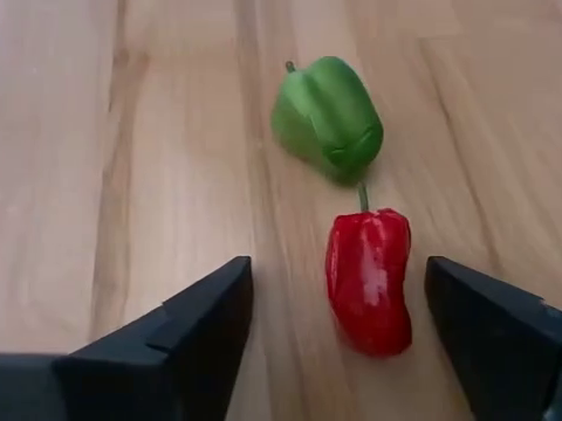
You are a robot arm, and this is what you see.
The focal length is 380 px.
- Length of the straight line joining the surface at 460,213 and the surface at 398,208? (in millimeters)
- 20 mm
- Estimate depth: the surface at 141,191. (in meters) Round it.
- 0.12 m
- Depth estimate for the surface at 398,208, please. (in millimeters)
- 118 mm
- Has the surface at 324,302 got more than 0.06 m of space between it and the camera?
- Yes
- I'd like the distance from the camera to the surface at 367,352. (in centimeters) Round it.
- 9 cm
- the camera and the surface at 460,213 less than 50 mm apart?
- No
